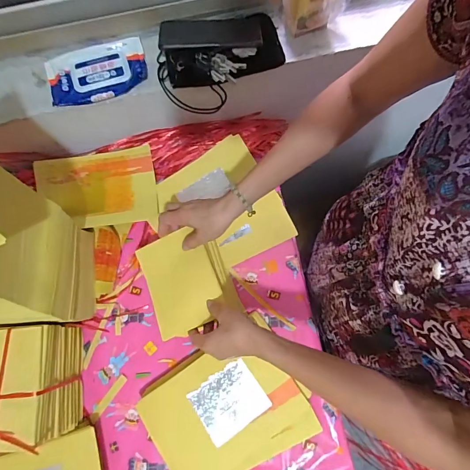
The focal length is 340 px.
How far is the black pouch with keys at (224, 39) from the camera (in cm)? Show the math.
Opposite edges: (158, 48), (279, 38)
Physical size ~ 20.8 cm
Size in pixels = sqrt((279 - 158)**2 + (48 - 38)**2) = 121 px
Depth = focal length * physical size / size in pixels = 340 * 20.8 / 121 = 58.4 cm
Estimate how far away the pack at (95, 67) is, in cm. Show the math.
Opposite edges: (49, 85), (145, 61)
Physical size ~ 17.3 cm
Size in pixels = sqrt((145 - 49)**2 + (85 - 61)**2) = 99 px
Depth = focal length * physical size / size in pixels = 340 * 17.3 / 99 = 59.4 cm
